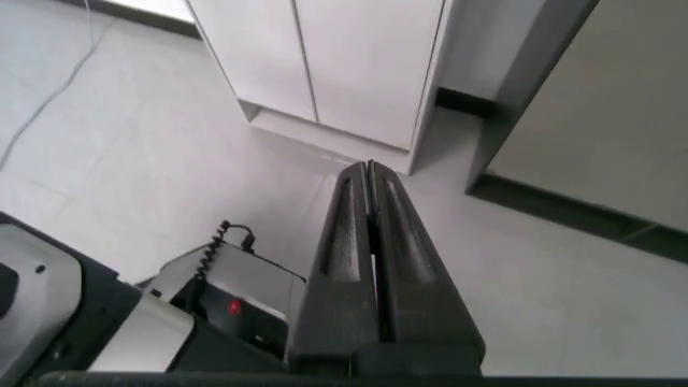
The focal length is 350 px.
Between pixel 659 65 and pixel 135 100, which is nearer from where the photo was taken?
pixel 659 65

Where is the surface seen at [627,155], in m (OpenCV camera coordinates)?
(0.657, -0.082, 0.809)

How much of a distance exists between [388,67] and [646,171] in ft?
2.184

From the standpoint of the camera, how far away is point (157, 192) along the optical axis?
1113 millimetres

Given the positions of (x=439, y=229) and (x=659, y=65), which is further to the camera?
(x=439, y=229)

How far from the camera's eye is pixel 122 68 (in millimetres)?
1227

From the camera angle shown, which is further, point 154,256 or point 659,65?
point 154,256

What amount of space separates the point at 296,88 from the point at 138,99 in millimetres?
570

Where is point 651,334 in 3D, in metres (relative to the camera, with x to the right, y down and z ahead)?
(0.820, 0.382, 0.930)

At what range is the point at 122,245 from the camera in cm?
108.1

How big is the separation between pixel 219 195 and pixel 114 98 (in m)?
0.526

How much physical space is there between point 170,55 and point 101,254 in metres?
0.697

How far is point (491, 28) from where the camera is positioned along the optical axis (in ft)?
2.997

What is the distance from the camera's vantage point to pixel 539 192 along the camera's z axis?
3.384ft

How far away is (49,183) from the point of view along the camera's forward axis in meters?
1.149

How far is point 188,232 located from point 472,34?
995mm

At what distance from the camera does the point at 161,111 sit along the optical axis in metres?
1.177

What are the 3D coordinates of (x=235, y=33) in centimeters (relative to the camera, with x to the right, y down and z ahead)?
(-27.8, -41.1, 92.2)

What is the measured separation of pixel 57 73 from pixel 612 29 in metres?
1.598

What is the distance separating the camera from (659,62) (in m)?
0.577

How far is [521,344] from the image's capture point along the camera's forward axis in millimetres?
938
